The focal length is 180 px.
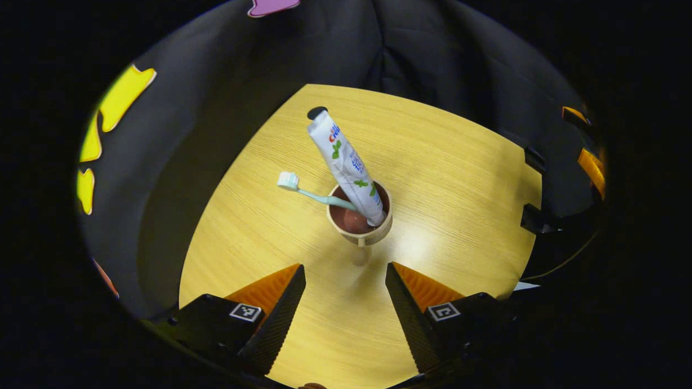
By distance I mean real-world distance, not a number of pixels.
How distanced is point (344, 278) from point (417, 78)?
75.4 centimetres

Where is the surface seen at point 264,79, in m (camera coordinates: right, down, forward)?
(-0.240, -0.382, 0.377)

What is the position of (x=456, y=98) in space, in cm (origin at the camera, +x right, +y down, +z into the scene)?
(41.9, -41.9, 48.5)

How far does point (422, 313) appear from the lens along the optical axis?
0.07 metres

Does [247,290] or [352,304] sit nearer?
[247,290]

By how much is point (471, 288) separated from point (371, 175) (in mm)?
348

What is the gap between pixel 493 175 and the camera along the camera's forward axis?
31.4 centimetres

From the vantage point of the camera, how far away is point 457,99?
0.49 m

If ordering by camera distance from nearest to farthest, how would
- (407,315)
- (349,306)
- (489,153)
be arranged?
(407,315), (349,306), (489,153)

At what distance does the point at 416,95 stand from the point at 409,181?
0.48m

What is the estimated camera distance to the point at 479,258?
26.2 centimetres

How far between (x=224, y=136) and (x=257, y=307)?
49.6 cm

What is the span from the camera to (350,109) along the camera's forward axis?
0.45 metres

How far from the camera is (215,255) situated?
35.9 centimetres

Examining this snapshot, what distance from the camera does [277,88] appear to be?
17.32 inches

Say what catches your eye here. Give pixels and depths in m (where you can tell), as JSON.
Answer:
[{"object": "white toothpaste tube", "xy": [344, 159]}, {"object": "pale green toothbrush", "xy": [310, 193]}, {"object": "wooden desktop", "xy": [449, 176], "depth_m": 0.333}, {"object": "beige cup", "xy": [377, 233]}]

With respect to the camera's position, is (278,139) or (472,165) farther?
(278,139)

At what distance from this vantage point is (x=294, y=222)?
1.166 ft
